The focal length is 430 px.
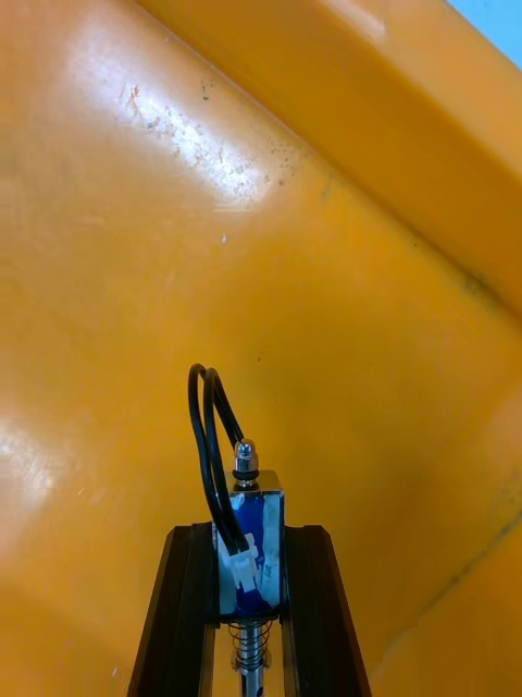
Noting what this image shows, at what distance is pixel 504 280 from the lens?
14.1 cm

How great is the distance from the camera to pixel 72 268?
0.517 feet

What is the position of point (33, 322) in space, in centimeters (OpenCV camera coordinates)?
(-8.3, -0.6, 16.2)

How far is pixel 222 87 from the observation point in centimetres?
14.6

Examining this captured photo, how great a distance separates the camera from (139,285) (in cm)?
15.8

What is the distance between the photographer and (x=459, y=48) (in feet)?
0.285

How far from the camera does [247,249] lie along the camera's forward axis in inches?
6.13

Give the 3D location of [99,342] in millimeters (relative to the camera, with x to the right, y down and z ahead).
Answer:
(-58, 2, 162)

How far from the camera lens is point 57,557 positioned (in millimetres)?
180

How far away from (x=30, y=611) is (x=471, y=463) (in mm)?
198

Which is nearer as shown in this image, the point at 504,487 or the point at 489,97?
the point at 489,97

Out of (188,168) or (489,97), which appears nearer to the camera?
(489,97)

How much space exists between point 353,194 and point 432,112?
0.059m

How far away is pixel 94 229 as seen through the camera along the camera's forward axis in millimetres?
155

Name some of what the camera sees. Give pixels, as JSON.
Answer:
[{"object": "looped black cable", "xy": [206, 436]}]

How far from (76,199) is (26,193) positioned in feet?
0.061

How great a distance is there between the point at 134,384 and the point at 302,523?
0.290 feet

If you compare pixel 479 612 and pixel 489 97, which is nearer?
pixel 489 97
